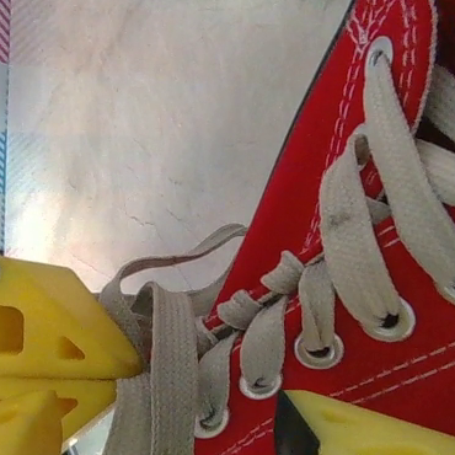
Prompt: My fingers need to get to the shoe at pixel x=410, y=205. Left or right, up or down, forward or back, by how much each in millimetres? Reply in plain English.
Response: Estimate: 40 mm to the right, 41 mm up and 6 mm forward.

